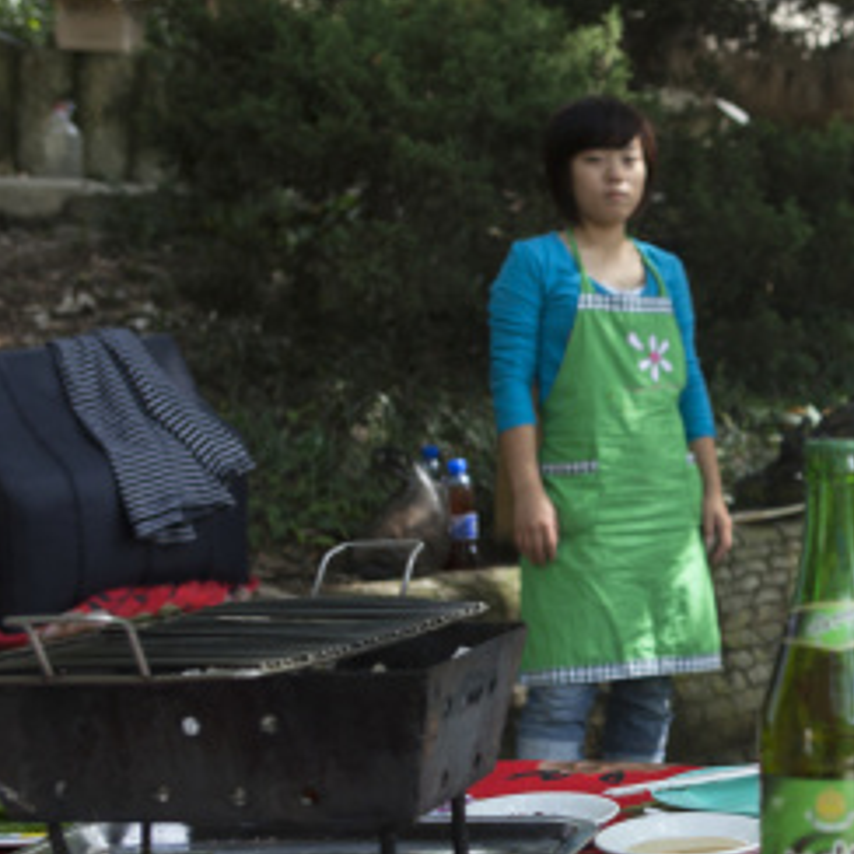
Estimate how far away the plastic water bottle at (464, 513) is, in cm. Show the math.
Edges: (461, 457), (463, 569)
True span ≈ 36.9 cm
Apparent span = √((463 - 461)² + (569 - 457)²) = 112 px
Focal length ≈ 2000 px
Depth = focal length · true span / apparent span = 2000 · 36.9 / 112 = 658.9 cm
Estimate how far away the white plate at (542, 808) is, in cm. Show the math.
Edges: (468, 800), (620, 812)
True span ≈ 17.9 cm
Apparent span = √((620 - 468)² + (812 - 800)²) = 152 px
Depth = focal length · true span / apparent span = 2000 · 17.9 / 152 = 235.5 cm
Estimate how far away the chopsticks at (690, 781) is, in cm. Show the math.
Edges: (604, 792), (758, 767)
True span ≈ 19.4 cm
Apparent span = √((758 - 604)² + (792 - 767)²) = 156 px
Depth = focal length · true span / apparent span = 2000 · 19.4 / 156 = 248.7 cm
